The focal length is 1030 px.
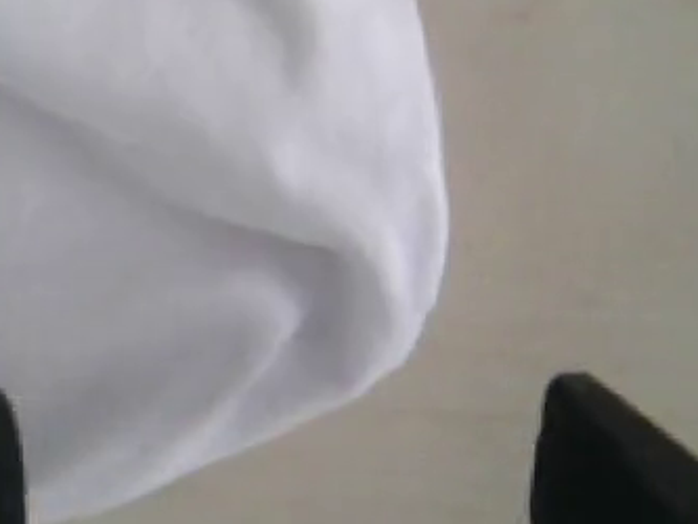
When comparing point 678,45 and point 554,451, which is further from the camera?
point 678,45

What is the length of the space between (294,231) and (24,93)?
0.165ft

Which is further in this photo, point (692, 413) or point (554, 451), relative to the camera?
point (692, 413)

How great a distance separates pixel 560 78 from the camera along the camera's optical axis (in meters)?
0.151

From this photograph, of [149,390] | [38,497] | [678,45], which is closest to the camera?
[38,497]

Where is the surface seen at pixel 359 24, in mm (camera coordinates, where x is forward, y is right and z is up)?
(153, 2, 36)

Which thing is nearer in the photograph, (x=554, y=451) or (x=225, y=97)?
(x=554, y=451)

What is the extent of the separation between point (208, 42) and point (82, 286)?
0.169 ft

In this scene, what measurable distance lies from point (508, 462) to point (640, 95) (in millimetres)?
66

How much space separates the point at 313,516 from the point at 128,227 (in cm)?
6.3

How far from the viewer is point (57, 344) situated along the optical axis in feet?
0.612

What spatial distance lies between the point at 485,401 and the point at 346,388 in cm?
2.3

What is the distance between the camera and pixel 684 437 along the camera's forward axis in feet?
0.557

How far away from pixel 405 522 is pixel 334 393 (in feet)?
0.090

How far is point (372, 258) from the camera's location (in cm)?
16.8

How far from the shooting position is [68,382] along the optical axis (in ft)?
0.620

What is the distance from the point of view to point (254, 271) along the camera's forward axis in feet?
0.571

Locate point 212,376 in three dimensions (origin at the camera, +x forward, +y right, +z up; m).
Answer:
(0.184, -0.024, -0.020)

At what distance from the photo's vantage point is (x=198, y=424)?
189mm

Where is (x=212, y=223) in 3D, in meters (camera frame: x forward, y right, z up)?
(0.172, -0.023, 0.006)

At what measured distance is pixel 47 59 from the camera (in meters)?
0.162

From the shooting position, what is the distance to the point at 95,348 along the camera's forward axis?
18.6 centimetres

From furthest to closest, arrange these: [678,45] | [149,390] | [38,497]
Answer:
1. [149,390]
2. [678,45]
3. [38,497]
